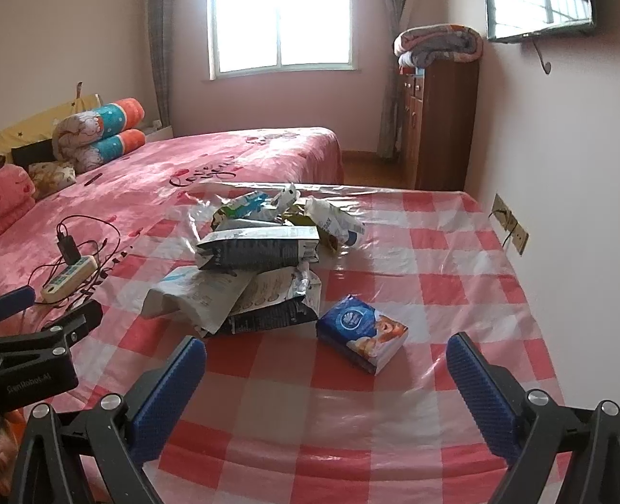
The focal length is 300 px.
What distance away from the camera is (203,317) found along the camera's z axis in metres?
0.249

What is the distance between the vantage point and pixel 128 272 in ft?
1.282

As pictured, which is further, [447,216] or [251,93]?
[251,93]

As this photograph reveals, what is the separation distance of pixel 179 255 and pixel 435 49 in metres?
1.494

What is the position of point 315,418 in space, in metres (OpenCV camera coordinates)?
(0.002, 0.138, 0.218)

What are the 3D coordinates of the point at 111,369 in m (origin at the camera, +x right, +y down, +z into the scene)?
(-0.221, 0.127, 0.254)

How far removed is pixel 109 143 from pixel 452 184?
2.277 meters

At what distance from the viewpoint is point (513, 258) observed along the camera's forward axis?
0.929 m

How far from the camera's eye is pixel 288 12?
2.095 metres

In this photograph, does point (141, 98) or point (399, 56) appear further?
point (141, 98)

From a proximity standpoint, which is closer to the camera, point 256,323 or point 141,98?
point 256,323

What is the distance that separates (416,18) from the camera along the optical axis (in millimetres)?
1782

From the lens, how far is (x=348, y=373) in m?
0.253

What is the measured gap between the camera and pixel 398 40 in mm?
1268

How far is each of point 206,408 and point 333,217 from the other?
266mm

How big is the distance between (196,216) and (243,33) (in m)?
2.772

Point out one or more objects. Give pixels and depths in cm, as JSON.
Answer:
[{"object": "blue tissue pack", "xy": [361, 332], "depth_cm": 25.9}, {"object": "red-and-white checked tablecloth", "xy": [423, 293], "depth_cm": 33.0}]

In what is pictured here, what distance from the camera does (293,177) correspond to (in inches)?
39.79
